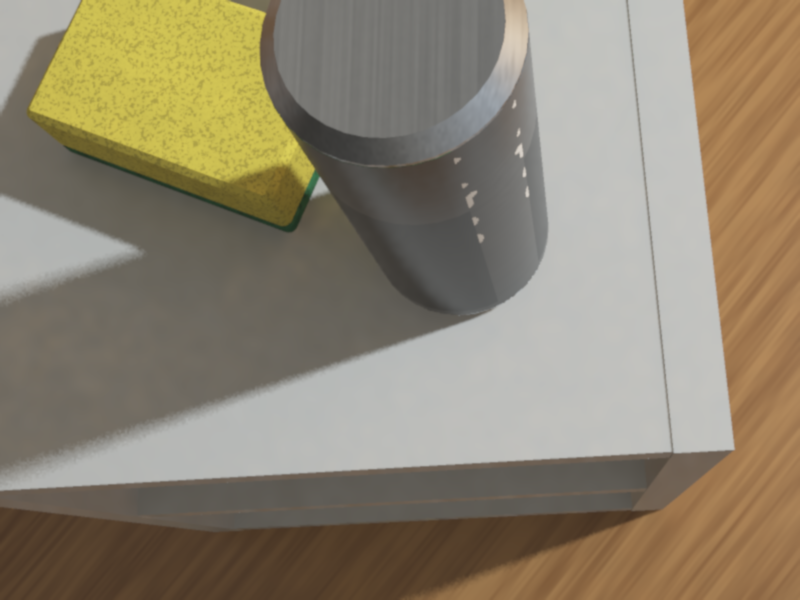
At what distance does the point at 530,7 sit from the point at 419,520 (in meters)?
0.337

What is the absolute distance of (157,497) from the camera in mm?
481

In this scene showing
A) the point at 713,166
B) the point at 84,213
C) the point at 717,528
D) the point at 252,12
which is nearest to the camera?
the point at 252,12

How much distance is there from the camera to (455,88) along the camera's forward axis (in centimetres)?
20.7

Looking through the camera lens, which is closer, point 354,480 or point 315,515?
point 354,480

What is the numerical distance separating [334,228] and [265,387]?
5.4 cm

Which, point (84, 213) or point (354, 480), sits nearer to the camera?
point (84, 213)

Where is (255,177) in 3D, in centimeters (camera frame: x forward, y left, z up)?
(32.2, 4.2, 3.5)

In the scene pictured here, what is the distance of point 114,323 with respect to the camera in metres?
0.352

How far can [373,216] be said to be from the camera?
24.5 cm

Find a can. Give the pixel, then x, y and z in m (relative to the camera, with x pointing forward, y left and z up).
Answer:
[420, 136], at (0.207, -0.004, 0.030)

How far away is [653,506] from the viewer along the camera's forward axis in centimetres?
56.7

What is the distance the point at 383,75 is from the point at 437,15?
0.051 feet

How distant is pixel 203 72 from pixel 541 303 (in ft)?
0.401

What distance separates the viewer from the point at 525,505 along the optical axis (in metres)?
0.592

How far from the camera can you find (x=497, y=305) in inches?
12.94

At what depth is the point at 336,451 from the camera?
33.1cm

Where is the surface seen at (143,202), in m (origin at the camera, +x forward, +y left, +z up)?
(0.361, 0.083, 0.032)
